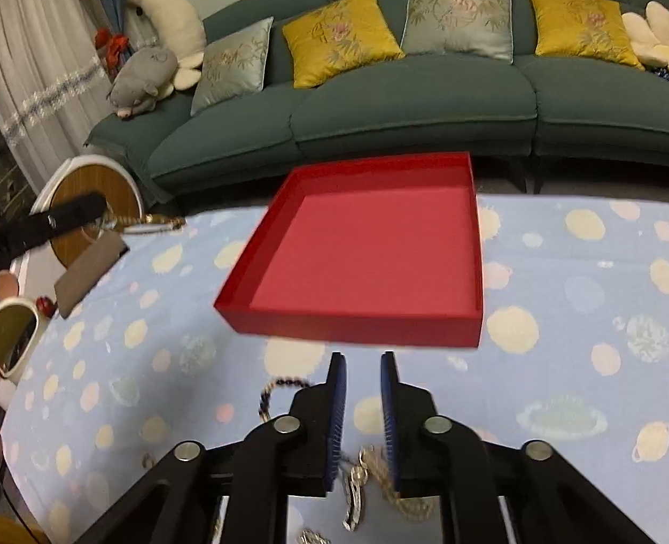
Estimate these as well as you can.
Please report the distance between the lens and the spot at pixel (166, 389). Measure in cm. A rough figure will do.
around 31 cm
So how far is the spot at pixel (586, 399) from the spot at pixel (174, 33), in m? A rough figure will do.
around 2.10 m
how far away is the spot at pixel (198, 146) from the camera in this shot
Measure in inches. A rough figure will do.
around 41 in
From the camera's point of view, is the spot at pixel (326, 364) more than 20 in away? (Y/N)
N
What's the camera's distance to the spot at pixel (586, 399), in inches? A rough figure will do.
around 7 in
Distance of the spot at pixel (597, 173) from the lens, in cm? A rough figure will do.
around 87 cm
